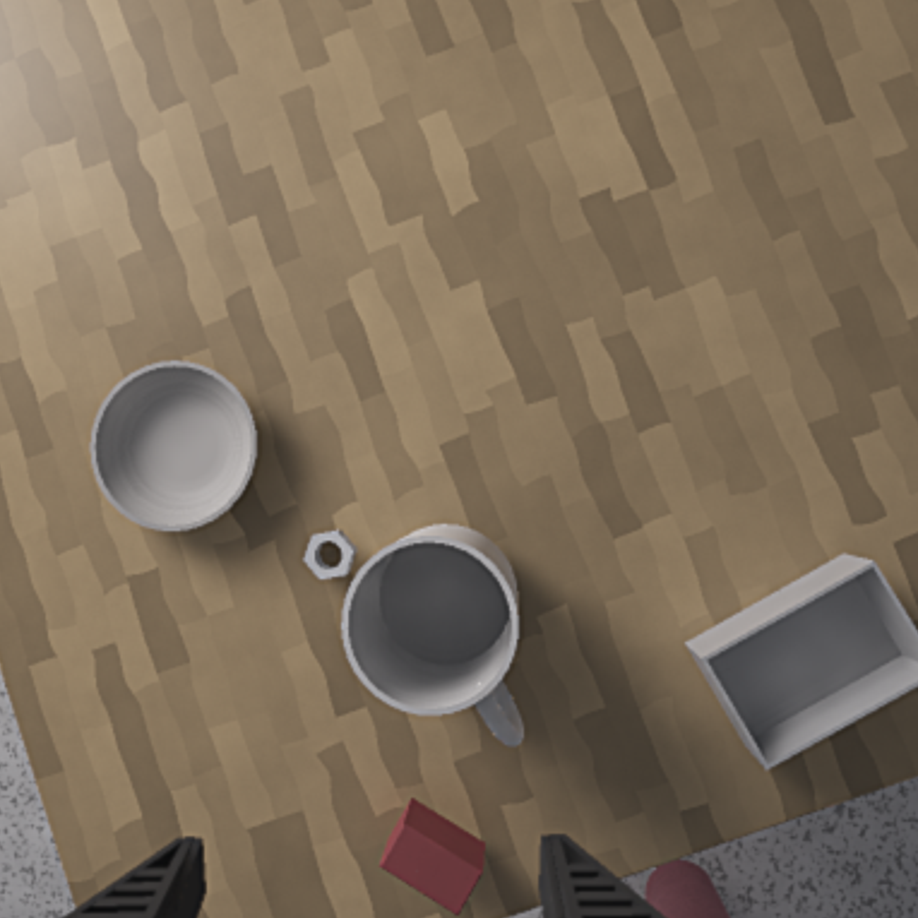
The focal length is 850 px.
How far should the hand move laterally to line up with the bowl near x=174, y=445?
Left: 14.5 centimeters
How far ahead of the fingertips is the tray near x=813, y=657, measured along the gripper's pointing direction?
30.1 centimeters
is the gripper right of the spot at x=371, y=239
Yes
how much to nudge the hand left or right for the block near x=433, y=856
Right: 1.1 centimeters
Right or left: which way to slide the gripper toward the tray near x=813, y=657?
Right
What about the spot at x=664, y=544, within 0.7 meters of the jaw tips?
Yes
